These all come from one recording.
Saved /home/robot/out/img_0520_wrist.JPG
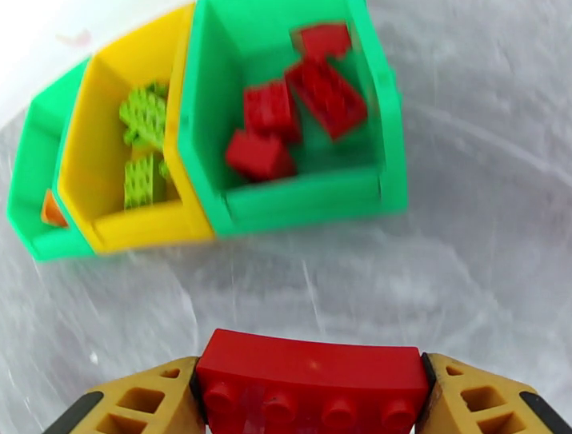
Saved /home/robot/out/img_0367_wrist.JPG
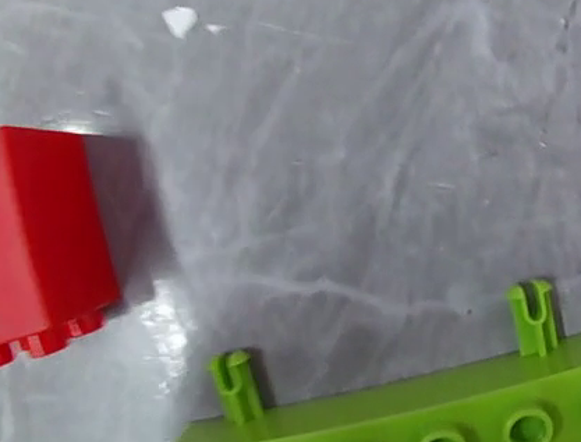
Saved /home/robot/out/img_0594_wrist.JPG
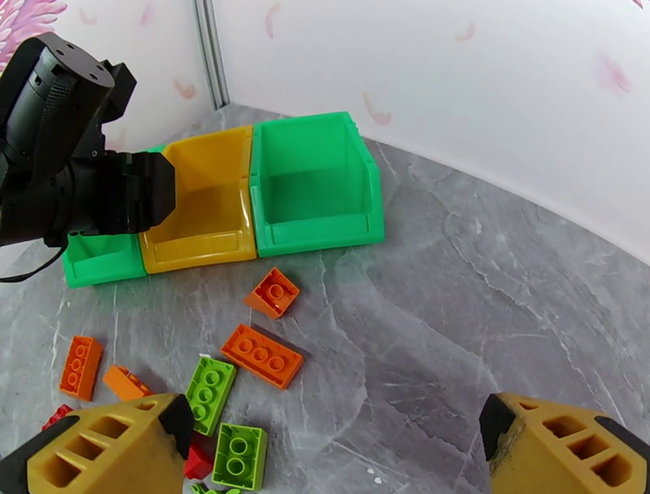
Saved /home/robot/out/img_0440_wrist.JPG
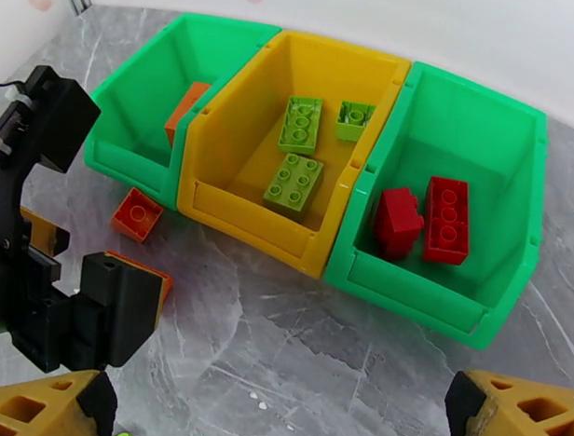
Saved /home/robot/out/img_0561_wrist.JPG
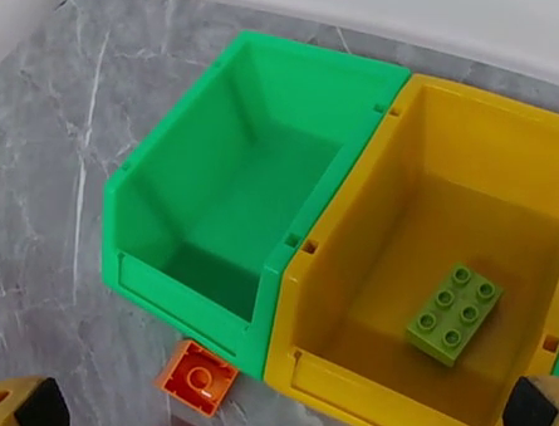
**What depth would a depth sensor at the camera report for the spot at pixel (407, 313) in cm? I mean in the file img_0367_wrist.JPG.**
~11.7 centimetres

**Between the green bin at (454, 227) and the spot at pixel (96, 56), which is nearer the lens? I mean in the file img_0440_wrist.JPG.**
the green bin at (454, 227)

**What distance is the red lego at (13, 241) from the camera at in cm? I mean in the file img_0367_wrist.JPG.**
~9.8 centimetres

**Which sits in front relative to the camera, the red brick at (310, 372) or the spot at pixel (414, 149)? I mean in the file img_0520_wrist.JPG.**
the red brick at (310, 372)

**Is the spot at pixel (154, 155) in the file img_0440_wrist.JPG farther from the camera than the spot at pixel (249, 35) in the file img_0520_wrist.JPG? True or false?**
true

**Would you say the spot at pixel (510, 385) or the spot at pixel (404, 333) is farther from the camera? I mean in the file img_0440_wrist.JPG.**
the spot at pixel (404, 333)

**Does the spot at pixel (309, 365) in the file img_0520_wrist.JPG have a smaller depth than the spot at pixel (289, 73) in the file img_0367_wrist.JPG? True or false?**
true

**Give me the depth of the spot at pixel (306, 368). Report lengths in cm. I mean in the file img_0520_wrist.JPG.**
~7.6 centimetres

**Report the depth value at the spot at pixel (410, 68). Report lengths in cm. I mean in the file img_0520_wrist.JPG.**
~23.2 centimetres

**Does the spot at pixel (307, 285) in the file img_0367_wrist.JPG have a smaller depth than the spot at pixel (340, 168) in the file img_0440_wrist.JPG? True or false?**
true

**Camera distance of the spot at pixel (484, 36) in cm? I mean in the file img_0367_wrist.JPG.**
~11.1 centimetres

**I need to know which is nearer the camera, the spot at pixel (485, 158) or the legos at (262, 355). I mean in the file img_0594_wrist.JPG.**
the legos at (262, 355)

